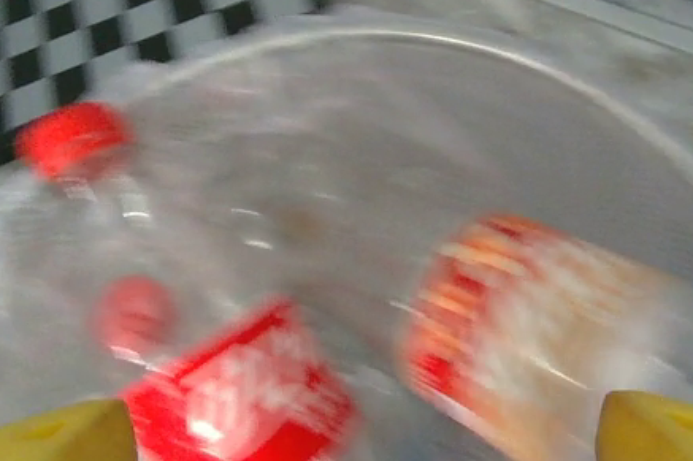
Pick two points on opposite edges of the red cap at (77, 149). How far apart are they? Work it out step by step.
Actual span ≈ 2.2 cm
Edge pixels: (57, 109), (89, 173)
Span in the image = √((89 − 57)² + (173 − 109)²) = 72 px
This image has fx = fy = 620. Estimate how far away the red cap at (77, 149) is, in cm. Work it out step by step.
Distance from the camera = focal length × actual span / span in the image = 620 × 2.2 / 72 = 18.9 cm
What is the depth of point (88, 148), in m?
0.189
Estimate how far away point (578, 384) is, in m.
0.142
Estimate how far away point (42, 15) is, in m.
0.581
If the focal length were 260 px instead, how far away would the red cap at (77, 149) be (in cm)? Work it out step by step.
Distance from the camera = focal length × actual span / span in the image = 260 × 2.2 / 72 = 7.9 cm
